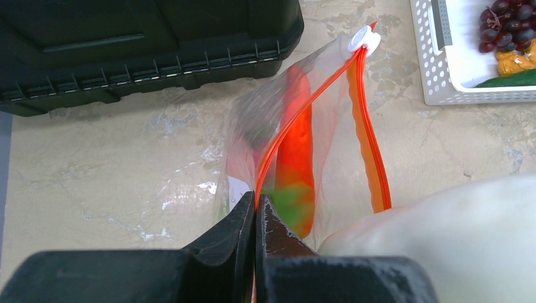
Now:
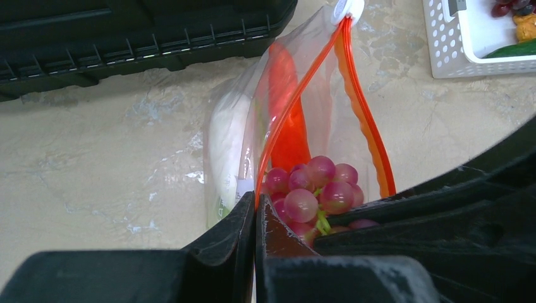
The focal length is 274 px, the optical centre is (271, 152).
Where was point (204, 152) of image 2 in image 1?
[215, 164]
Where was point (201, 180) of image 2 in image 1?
[211, 191]
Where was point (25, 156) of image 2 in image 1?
[49, 166]
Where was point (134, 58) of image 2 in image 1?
[159, 76]
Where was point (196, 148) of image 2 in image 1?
[207, 161]
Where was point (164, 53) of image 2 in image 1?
[185, 72]
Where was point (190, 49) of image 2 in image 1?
[208, 69]
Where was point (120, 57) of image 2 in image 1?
[146, 75]
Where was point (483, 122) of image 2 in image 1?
[475, 139]
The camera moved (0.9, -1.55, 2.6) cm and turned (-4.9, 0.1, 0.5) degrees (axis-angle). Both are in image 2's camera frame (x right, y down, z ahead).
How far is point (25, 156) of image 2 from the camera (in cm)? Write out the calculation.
Match in image 1: (49, 166)
Lens distortion: small
With the camera's turn undone = (49, 166) rotated by (4.9, -0.1, -0.5) degrees = (48, 144)
Disparity in x = 48 - 25 = 23 px
Pixels from centre = 48 - 271 = -223 px
Depth = (focal length · move right - pixels from centre · move ahead) / disparity = (274 · 0.9 - (-223) · 2.6) / 23 = (246.6 - (-579.8)) / 23 = 826.4 / 23 = 35.9 cm
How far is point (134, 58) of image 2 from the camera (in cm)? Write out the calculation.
Match in image 1: (159, 76)
Lens distortion: small
With the camera's turn undone = (159, 76) rotated by (4.9, -0.1, -0.5) degrees = (155, 51)
Disparity in x = 155 - 134 = 21 px
Pixels from centre = 155 - 271 = -116 px
Depth = (focal length · move right - pixels from centre · move ahead) / disparity = (274 · 0.9 - (-116) · 2.6) / 21 = (246.6 - (-301.6)) / 21 = 548.2 / 21 = 26.1 cm
